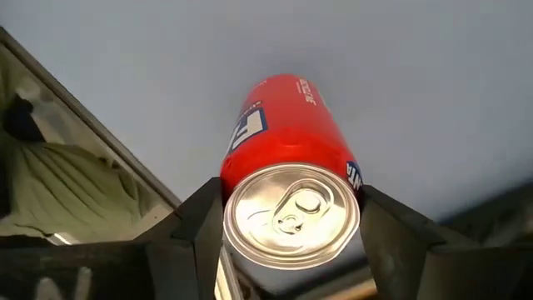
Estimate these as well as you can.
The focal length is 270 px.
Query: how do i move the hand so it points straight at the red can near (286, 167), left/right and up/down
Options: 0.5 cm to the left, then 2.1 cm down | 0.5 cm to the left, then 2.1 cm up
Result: 0.5 cm to the left, then 2.1 cm up
